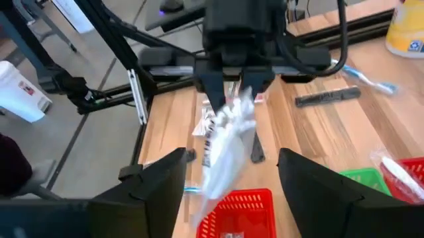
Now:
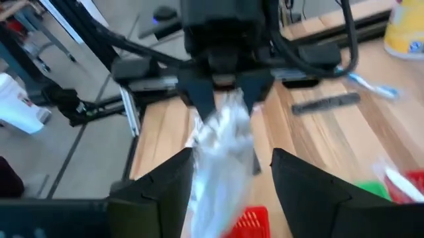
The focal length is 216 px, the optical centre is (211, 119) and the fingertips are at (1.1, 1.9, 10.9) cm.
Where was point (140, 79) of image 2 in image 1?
[161, 66]
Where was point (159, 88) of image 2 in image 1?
[176, 74]
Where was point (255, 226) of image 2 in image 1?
[259, 208]
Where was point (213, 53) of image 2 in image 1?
[227, 50]
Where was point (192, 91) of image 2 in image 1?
[205, 80]
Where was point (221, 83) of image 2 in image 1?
[229, 73]
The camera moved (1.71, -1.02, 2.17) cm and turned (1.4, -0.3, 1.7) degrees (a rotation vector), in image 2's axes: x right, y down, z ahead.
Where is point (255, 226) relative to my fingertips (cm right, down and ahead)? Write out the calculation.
Match in image 1: (259, 208)
Lens distortion: small
Without the rotation = (259, 208) rotated by (-1.4, 0.3, -1.7) degrees = (263, 213)
Shift in y = 213 − 226 = -13 px
Pixels from centre = 213 − 119 = 94 px
Depth = (focal length × move down − pixels from centre × move ahead) ÷ shift = (216 × (-1.02) − 94 × 2.17) ÷ (-13) = (-220.32 − 203.98) ÷ (-13) = -424.3 ÷ (-13) = 32.6 cm
Right of the camera ≈ 6.6 cm
Down from the camera ≈ 16.3 cm
From the fingertips = (right, down, depth) − fingertips = (6.6, 16.3, 32.6) − (1.1, 1.9, 10.9) = (5.5, 14.4, 21.7) cm
Between the fingers? no
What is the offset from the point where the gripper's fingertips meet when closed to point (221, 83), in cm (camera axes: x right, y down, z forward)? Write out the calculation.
Match in image 1: (229, 73)
Lens distortion: small
Without the rotation = (229, 73) rotated by (-1.4, 0.3, -1.7) degrees = (229, 78)
Shift in x = 229 − 221 = 8 px, too small to triangulate
Depth ≈ 17.8 cm
Right of the camera = (x − centre x) × depth ÷ focal length = (221 − 211) × 17.8 ÷ 216 = 0.8 cm
Down from the camera = (y − centre y) × depth ÷ focal length = (83 − 119) × 17.8 ÷ 216 = -3.0 cm
From the fingertips = (right, down, depth) − fingertips = (0.8, -3.0, 17.8) − (1.1, 1.9, 10.9) = (-0.3, -4.9, 6.9) cm
Between the fingers? no
